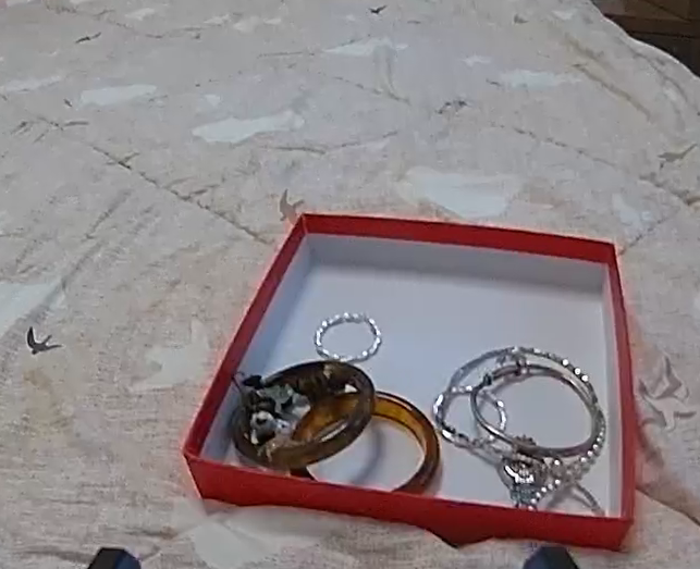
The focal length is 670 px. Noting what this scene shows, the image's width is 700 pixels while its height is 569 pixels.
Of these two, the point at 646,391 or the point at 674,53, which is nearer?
the point at 646,391

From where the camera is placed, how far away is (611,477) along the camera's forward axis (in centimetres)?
30.4

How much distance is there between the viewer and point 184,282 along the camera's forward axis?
0.452 metres

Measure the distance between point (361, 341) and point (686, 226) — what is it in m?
0.281

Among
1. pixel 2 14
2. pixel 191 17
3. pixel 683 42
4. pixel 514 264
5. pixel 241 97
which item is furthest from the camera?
pixel 683 42

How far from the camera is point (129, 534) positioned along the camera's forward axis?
28.5 centimetres

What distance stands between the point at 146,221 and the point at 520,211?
29.8 cm

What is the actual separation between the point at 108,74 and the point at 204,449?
0.809 metres

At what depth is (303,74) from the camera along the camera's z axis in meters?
0.837

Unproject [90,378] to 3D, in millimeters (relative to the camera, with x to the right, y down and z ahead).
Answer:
(-156, 53, 379)

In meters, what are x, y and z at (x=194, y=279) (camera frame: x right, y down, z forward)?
(-0.107, -0.005, 0.453)

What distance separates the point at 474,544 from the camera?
268 millimetres

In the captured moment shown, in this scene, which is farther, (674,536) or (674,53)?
(674,53)

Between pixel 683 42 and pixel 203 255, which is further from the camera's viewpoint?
pixel 683 42

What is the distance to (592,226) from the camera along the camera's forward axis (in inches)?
18.84

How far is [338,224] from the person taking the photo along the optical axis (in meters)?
0.443

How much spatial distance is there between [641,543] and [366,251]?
0.258m

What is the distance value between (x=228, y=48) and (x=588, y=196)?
671 millimetres

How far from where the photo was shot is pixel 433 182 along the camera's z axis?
544mm

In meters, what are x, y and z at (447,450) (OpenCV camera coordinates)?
(0.050, 0.083, 0.327)

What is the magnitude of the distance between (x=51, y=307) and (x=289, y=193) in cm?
20.6

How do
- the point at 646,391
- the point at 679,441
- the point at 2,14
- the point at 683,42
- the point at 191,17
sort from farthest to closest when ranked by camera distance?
the point at 683,42, the point at 2,14, the point at 191,17, the point at 646,391, the point at 679,441

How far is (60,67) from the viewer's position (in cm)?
101.4
